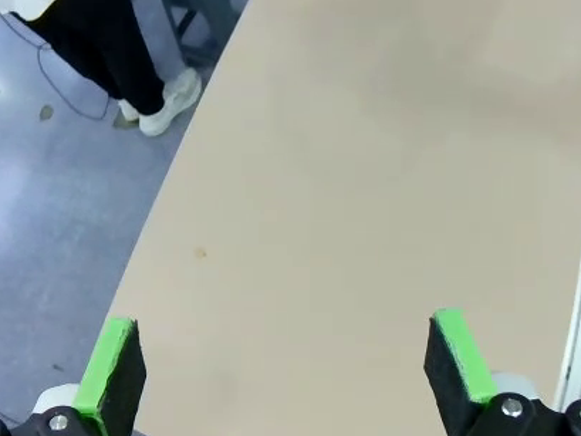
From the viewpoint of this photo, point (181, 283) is 27.3 in away.
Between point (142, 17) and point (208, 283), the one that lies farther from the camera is point (142, 17).
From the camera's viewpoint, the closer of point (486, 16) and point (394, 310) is point (394, 310).
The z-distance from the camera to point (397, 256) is 25.5 in.
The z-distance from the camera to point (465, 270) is 24.5 in.
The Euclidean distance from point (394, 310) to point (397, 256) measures 2.8 in.
